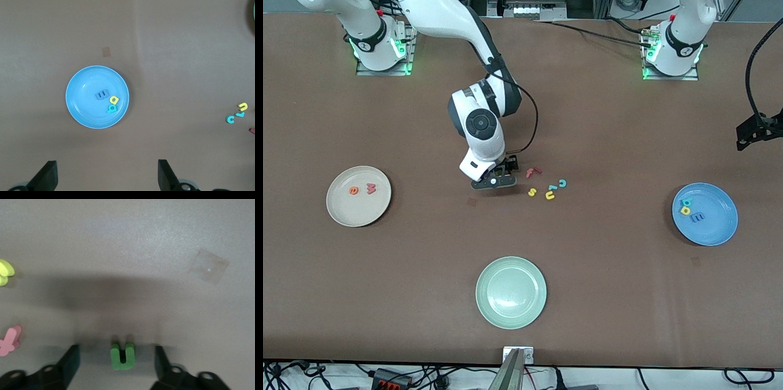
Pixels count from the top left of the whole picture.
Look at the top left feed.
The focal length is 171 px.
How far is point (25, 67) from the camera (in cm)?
55.0
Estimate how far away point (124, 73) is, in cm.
54.5
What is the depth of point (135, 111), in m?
0.559
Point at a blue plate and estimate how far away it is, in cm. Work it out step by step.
Position in the image: (82, 110)
Endpoints: (65, 97), (129, 97)
Span in the image = 129 - 65 = 64 px
True span ≈ 19.9 cm
Depth = focal length × true span / span in the image = 171 × 19.9 / 64 = 53.2 cm
